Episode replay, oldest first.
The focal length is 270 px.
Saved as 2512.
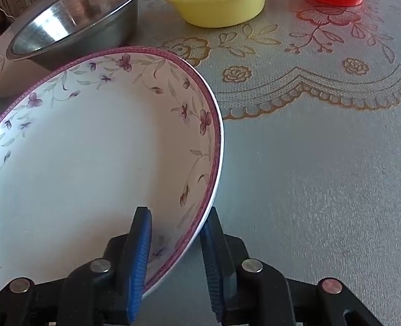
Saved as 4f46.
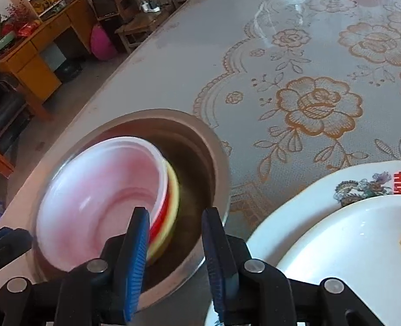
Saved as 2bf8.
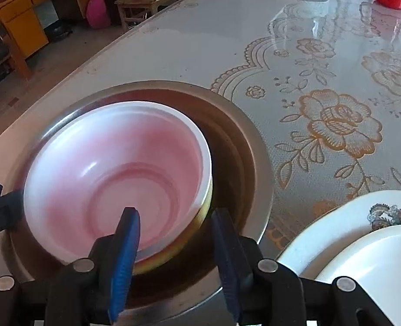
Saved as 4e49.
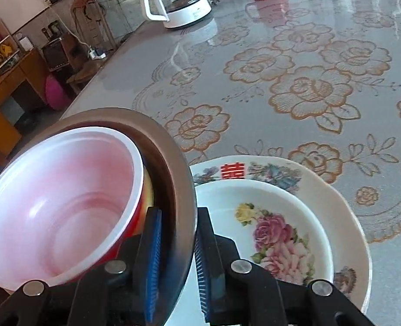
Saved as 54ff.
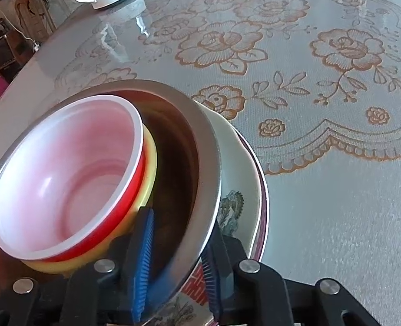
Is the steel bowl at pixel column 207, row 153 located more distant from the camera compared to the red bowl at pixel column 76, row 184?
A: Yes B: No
B: No
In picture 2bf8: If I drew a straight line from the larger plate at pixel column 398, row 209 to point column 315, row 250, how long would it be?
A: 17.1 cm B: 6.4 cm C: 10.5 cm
B: 6.4 cm
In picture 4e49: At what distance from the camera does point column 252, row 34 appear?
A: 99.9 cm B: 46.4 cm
B: 46.4 cm
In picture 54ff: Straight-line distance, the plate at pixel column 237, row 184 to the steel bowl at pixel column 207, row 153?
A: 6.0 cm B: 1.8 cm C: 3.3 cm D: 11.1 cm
C: 3.3 cm
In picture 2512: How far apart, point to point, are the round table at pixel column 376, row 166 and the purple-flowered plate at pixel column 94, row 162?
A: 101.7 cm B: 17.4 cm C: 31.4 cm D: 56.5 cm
B: 17.4 cm
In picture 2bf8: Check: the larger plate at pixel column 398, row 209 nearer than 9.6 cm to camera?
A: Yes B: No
B: No
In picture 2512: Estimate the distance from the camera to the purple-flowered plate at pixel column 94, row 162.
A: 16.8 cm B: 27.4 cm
A: 16.8 cm
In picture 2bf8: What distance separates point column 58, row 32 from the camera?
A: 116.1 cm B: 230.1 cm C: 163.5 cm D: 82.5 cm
B: 230.1 cm
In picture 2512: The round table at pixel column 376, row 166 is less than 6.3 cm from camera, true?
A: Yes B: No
B: No
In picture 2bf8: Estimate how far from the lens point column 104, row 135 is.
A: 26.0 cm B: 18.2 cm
B: 18.2 cm
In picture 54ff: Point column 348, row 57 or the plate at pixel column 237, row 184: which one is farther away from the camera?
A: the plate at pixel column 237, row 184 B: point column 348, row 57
B: point column 348, row 57
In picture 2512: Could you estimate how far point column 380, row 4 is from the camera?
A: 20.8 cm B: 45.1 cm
A: 20.8 cm
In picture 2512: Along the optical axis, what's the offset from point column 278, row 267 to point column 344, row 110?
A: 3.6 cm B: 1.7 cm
A: 3.6 cm
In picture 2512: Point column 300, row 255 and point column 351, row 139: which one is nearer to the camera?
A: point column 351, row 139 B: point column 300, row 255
B: point column 300, row 255
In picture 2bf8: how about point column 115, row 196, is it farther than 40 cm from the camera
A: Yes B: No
B: No
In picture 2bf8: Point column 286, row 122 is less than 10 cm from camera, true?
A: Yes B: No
B: No
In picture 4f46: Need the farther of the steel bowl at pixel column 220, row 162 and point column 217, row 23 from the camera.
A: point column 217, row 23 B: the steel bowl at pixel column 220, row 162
A: point column 217, row 23
